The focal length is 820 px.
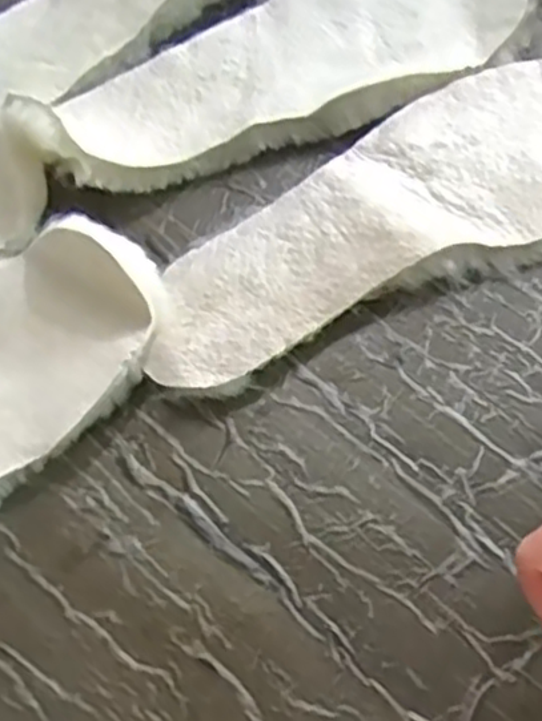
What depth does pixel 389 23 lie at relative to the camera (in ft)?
1.39

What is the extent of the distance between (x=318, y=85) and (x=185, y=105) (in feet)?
0.22

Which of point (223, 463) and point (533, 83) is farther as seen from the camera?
point (533, 83)

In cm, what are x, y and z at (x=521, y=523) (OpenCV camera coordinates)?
(10.1, 6.6, 32.7)

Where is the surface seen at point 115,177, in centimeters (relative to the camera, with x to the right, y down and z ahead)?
(-7.3, -8.6, 39.2)

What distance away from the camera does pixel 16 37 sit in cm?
44.2

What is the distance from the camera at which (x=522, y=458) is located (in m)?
0.34

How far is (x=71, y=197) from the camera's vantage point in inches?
15.71

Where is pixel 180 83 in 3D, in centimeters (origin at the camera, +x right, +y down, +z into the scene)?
(-4.6, -14.1, 42.1)

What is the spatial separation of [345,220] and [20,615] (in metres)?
0.22

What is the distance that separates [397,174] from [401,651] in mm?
211

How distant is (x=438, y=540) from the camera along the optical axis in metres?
0.33

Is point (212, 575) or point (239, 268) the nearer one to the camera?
point (212, 575)

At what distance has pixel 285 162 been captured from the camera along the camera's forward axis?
1.353 ft

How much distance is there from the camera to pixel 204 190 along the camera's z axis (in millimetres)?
413

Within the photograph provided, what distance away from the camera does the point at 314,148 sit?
0.41 metres

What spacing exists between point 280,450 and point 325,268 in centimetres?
8.5

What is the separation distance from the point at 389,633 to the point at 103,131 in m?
0.28

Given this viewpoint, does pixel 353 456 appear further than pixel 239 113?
No

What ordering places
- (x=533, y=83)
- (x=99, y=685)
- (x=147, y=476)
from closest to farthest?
(x=99, y=685) < (x=147, y=476) < (x=533, y=83)

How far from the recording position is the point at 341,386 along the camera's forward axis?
0.36m

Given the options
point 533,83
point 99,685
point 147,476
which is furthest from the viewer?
point 533,83

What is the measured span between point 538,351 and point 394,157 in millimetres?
114
